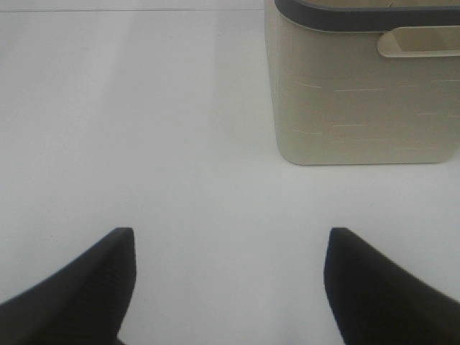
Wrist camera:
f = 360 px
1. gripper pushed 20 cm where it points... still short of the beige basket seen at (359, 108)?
yes
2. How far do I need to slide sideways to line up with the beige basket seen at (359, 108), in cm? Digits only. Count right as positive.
13.1
